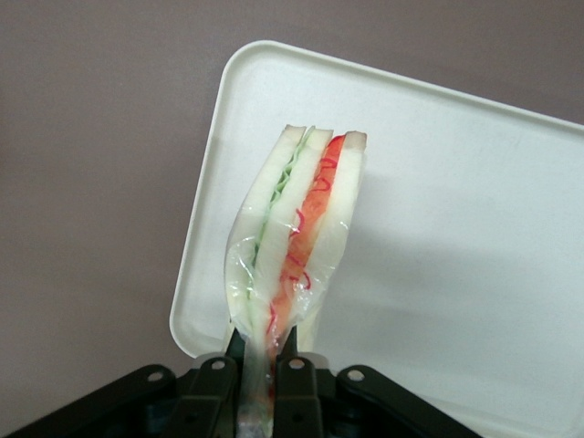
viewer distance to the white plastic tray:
295 millimeters
